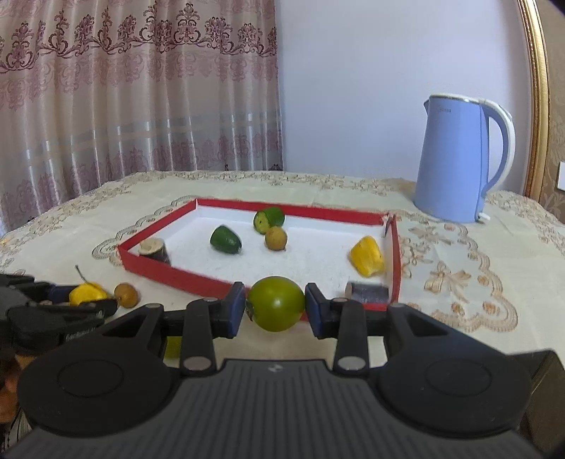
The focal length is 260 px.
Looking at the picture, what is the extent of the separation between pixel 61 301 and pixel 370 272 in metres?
0.330

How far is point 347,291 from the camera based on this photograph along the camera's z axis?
21.7 centimetres

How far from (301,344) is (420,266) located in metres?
0.185

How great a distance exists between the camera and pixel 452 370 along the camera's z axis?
0.148 ft

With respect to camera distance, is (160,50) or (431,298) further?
(160,50)

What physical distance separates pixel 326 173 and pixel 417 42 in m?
0.828

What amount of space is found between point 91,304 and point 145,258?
0.088 meters

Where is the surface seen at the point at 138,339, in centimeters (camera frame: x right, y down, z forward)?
(-3.9, 3.3, 6.3)

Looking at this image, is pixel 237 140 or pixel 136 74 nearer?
pixel 136 74

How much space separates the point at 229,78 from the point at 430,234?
3.875ft

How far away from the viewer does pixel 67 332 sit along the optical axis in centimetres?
12.5

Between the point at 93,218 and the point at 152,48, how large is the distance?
0.779 m

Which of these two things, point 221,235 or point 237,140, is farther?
point 237,140

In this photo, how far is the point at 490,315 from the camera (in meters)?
0.192

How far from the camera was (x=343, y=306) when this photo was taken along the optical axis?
0.089 m

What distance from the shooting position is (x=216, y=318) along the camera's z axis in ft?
0.287

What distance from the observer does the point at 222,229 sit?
328mm

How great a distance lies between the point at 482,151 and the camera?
0.345 metres

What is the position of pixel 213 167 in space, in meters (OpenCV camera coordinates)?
(-0.279, -0.257, 1.176)

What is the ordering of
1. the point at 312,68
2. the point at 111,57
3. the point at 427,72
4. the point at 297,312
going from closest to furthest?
the point at 297,312 → the point at 111,57 → the point at 427,72 → the point at 312,68

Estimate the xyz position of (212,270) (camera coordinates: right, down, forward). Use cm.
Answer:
(-7.4, 5.5, 30.2)

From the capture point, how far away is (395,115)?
1.033m

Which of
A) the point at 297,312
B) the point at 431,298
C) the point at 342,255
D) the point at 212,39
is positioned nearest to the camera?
the point at 297,312
